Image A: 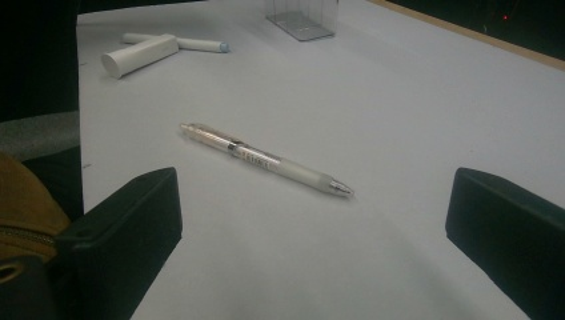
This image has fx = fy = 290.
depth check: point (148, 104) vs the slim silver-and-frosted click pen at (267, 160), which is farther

Point (148, 104) is farther.

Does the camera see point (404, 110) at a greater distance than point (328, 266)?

Yes.

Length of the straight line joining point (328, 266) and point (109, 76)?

Somewhere around 0.304 meters.

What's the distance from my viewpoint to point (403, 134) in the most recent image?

The depth is 0.249 meters.

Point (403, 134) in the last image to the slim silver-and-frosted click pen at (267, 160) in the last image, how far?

They're about 0.124 meters apart.

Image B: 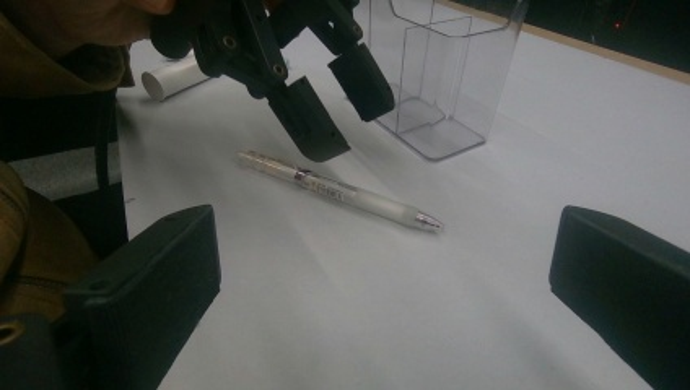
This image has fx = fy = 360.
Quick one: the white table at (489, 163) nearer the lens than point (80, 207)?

Yes.

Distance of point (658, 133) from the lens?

It's roughly 0.285 meters from the lens.

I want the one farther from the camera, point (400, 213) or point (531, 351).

Point (400, 213) is further away.

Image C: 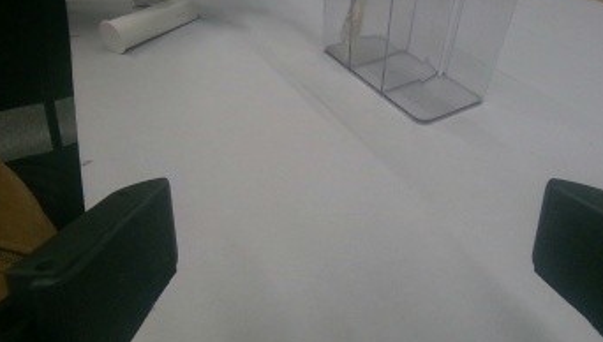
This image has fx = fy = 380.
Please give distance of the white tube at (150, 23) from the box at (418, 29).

Roughly 0.237 meters in a straight line.

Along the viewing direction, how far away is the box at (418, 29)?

Roughly 0.212 meters from the viewpoint.

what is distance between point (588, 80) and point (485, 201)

Estimated: 0.173 meters.

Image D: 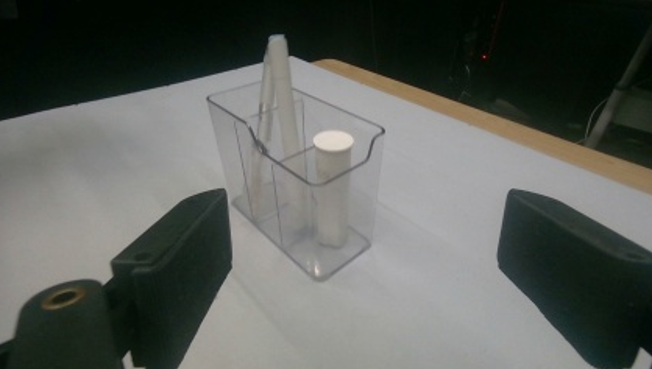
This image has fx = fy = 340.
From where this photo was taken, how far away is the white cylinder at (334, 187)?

It's roughly 0.198 meters from the lens.

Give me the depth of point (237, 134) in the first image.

Looks like 0.244 meters.

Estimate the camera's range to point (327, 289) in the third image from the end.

Depth: 0.174 meters.

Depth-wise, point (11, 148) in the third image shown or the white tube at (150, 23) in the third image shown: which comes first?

That would be the white tube at (150, 23) in the third image shown.

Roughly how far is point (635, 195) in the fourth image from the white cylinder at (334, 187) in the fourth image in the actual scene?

About 0.323 meters, straight-line.

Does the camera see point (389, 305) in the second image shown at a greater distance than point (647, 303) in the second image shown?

Yes.

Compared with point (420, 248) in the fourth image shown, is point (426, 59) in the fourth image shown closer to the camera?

No.

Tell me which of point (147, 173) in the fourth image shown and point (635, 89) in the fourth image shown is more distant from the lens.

Point (635, 89) in the fourth image shown is more distant.

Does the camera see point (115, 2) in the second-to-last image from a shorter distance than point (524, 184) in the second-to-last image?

No.

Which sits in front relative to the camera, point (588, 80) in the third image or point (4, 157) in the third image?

Point (588, 80) in the third image is nearer the lens.

